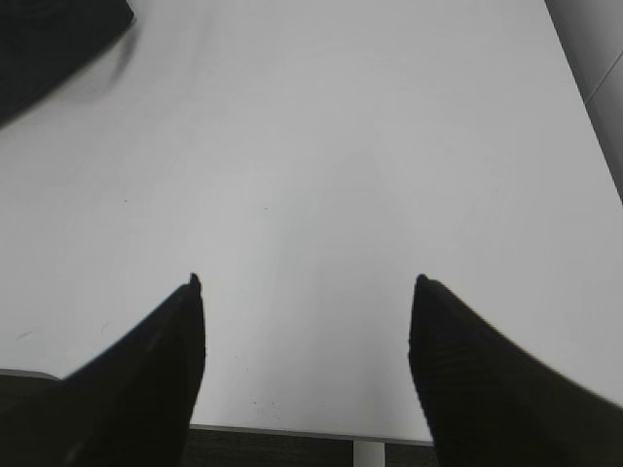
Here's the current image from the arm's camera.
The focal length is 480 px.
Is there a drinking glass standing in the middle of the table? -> No, the middle of the table is empty.
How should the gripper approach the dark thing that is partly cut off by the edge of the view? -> Move the camera to bring all of it into view first, then close the fingers on it gently.
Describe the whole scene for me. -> A plain, pale tabletop fills most of the view, with a dark item only partly visible in the top left corner. Two dark gripper fingers reach in from the bottom, and the area beyond the near edge of the table is dark.
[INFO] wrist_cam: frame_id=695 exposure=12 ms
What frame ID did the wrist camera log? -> The logged frame ID is 695.
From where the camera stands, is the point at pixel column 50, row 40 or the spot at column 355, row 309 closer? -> The spot at column 355, row 309, it seems.
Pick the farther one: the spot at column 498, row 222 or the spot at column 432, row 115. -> That's the spot at column 432, row 115.
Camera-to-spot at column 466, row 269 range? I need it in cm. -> 38.4 cm, roughly.
